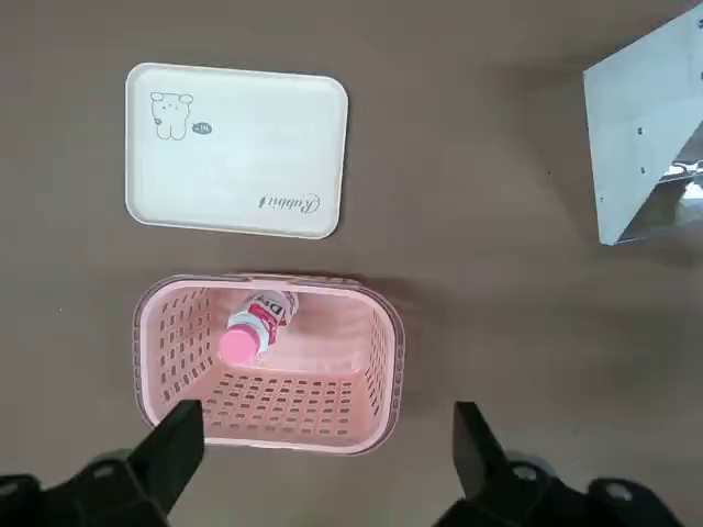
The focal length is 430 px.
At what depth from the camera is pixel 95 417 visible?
0.675m

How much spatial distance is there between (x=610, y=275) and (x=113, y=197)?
2.397 feet

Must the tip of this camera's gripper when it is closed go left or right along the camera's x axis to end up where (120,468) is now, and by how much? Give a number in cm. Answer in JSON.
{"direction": "left", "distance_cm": 4.7}

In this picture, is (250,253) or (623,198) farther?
(250,253)

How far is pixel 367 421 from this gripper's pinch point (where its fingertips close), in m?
0.389

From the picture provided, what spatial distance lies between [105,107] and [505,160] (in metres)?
0.567

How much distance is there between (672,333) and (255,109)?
0.687m

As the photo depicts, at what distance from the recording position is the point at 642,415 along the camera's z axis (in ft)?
2.126

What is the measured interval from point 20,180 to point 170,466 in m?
0.686

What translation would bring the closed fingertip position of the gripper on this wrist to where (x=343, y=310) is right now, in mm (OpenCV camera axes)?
(-7, 9, 475)

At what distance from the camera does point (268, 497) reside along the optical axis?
0.690 meters

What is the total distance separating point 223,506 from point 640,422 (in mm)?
675

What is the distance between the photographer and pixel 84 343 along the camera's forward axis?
655 mm

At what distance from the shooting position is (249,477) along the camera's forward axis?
0.685 m

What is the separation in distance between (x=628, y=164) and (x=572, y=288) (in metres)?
0.189

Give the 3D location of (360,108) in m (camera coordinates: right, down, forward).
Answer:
(0.010, -0.223, 0.587)

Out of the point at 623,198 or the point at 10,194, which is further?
the point at 10,194

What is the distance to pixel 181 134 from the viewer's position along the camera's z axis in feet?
1.961

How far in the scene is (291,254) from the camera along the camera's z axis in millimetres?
623

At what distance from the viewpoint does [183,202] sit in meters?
0.614

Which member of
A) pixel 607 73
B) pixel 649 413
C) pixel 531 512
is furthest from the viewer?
pixel 649 413

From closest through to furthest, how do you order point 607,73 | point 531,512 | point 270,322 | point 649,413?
point 531,512 < point 270,322 < point 607,73 < point 649,413

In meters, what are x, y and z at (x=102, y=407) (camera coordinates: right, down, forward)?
(-0.399, 0.220, 0.672)

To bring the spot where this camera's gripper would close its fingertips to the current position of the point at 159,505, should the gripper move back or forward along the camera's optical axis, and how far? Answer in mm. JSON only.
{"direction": "back", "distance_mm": 45}

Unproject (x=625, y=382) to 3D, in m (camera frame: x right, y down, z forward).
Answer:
(0.412, 0.171, 0.640)

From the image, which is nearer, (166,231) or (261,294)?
(261,294)

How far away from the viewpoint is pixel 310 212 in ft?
2.005
